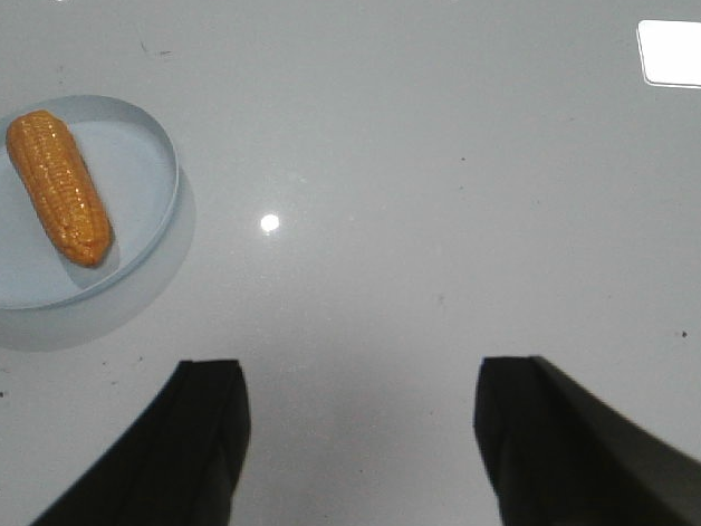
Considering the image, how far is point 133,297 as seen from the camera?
0.38m

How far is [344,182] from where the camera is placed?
0.41 metres

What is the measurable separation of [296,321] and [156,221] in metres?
0.13

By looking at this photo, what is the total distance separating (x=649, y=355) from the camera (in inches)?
13.60

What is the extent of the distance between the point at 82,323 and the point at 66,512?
0.33m

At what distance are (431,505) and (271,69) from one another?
35.8 cm

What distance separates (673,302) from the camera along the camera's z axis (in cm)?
36.0

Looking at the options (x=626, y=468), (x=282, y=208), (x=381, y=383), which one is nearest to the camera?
(x=626, y=468)

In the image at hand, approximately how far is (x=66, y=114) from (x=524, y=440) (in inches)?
18.37

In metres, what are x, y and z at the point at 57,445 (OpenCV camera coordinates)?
(-0.176, 0.109, 0.335)

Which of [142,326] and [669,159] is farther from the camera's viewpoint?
[669,159]

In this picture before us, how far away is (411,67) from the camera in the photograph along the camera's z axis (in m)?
0.46

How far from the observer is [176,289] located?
14.91 inches

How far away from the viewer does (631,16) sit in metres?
0.48

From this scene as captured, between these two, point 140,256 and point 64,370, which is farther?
point 140,256

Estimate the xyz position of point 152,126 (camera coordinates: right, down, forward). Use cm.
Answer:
(-15.8, -10.8, 43.7)

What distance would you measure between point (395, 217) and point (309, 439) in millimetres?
164

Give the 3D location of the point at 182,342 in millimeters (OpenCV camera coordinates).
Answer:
(-110, 52, 361)

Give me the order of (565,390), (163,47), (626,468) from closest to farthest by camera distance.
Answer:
(626,468), (565,390), (163,47)

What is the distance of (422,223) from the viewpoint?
1.291ft

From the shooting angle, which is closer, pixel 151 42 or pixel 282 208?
pixel 282 208

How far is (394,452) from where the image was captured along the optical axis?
0.33 m

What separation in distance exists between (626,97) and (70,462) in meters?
0.47
